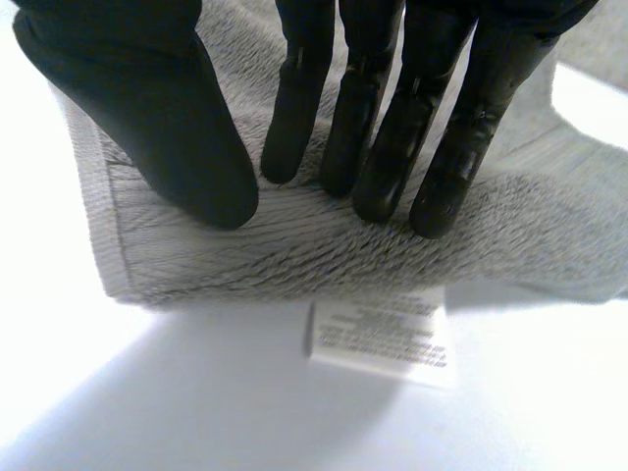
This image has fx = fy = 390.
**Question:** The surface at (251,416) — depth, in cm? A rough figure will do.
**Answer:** 10 cm.

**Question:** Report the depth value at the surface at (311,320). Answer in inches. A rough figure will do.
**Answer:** 5 in.

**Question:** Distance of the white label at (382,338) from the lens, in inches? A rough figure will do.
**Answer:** 5 in.

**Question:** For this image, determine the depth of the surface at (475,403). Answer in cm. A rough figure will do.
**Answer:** 12 cm.

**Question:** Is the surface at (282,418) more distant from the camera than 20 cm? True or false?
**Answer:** False.

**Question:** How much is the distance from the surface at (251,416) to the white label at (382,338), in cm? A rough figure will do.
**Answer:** 5 cm.

